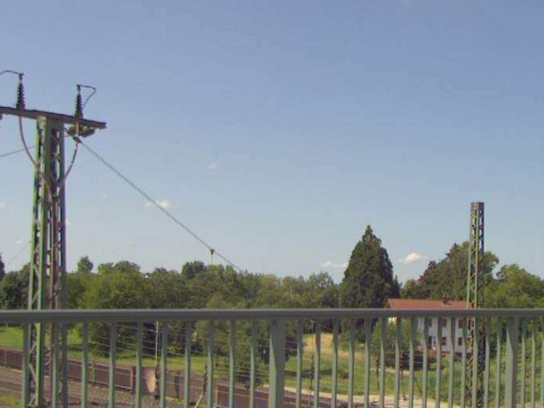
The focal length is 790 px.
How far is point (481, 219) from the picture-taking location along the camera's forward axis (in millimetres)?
29181

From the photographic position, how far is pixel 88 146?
1728 cm

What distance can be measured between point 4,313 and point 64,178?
1338cm

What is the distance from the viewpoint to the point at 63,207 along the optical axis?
54.0ft

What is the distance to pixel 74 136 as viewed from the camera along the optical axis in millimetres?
16836

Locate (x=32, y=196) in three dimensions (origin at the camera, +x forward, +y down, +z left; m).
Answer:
(16.40, -0.15, 4.95)

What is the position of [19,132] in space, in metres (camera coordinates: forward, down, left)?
(16.05, -1.36, 5.08)

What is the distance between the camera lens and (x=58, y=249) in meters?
16.2

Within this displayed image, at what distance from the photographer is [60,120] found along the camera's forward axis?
16.5 meters

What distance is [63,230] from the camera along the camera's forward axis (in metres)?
16.4

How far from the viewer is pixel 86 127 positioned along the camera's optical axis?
17.6 metres

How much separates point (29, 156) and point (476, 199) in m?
18.4

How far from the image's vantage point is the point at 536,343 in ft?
21.0

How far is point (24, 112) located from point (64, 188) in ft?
5.52

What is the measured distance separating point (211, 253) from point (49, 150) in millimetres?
4927

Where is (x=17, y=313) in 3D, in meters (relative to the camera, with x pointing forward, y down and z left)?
(3.57, 0.48, 1.16)

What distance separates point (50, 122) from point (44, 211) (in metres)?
1.78

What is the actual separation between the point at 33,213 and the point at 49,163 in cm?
106
